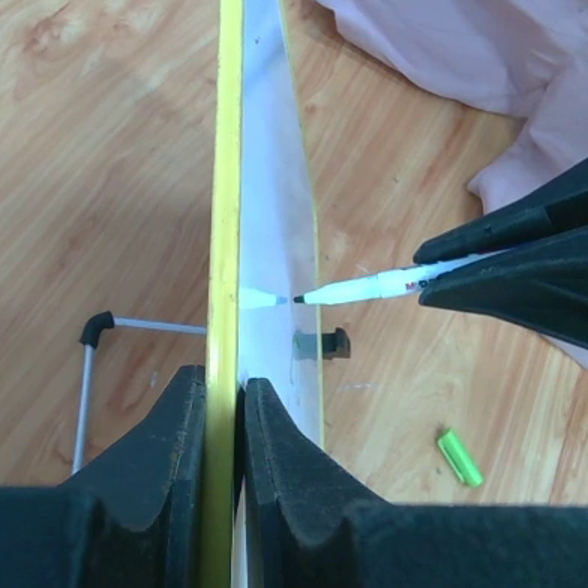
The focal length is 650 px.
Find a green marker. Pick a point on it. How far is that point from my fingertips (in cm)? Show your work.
Where the fingertips would meet: pixel (224, 385), depth ≈ 14.9 cm
Green marker: pixel (452, 447), depth ≈ 43.9 cm
Ahead = object depth - fingertip depth = 43.9 - 14.9 = 29.0 cm
Right of the fingertips ≈ 15.4 cm
Down from the fingertips ≈ 7.9 cm
Straight-line distance = √(ahead² + right² + down²) = √(29.0² + 15.4² + 7.9²) = 33.8 cm
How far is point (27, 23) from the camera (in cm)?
45.4
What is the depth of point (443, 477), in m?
0.439
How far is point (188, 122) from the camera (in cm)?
47.1
